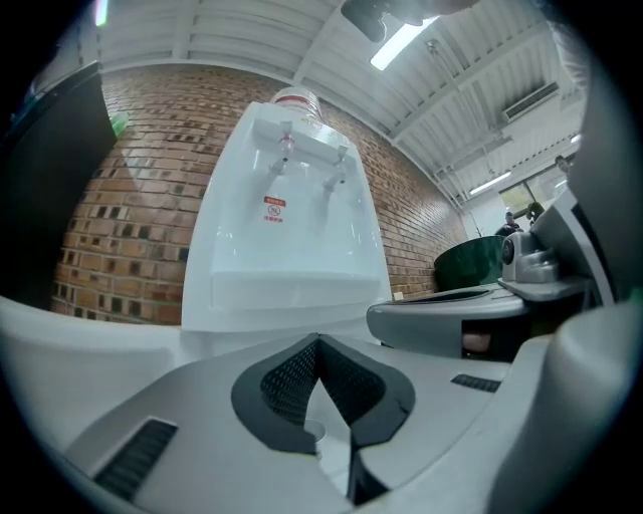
Prompt: Find the depth of the spot at (299,258).
Response: about 21.7cm

Prompt: How distant is the spot at (439,136) from the spot at (203,149)?
Response: about 340.2cm

Prompt: What's the straight distance from the spot at (299,258) over to the spot at (442,276)?
Response: about 132.5cm

Prompt: distance from the spot at (275,273) to the spot at (371,376)?
Response: about 10.9cm

Prompt: Give me the depth of the spot at (203,149).
Response: about 48.6cm

Prompt: quick q: the spot at (286,258) under 50cm from the cam?
Response: yes

